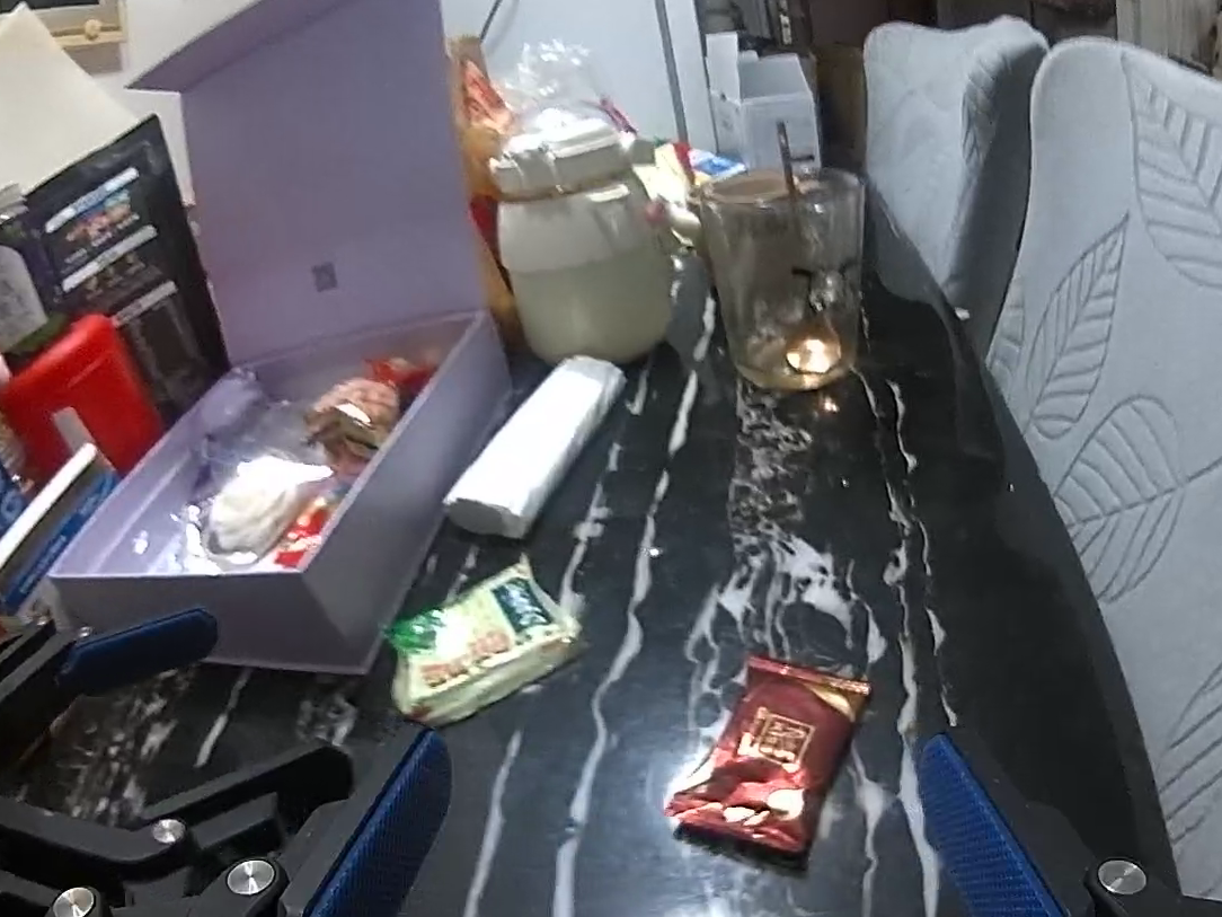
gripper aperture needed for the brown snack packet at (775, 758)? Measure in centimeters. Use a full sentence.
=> The breadth of the brown snack packet at (775, 758) is about 3.7 cm.
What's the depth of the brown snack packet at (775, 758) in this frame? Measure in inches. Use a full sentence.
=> Looking through the camera, the brown snack packet at (775, 758) is about 7.7 in away.
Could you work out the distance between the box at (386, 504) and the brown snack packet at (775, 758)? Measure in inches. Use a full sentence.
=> The real-world distance between the box at (386, 504) and the brown snack packet at (775, 758) is approximately 7.5 in.
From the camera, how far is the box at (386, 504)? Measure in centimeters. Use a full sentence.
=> The distance from the camera to the box at (386, 504) is 27.6 cm.
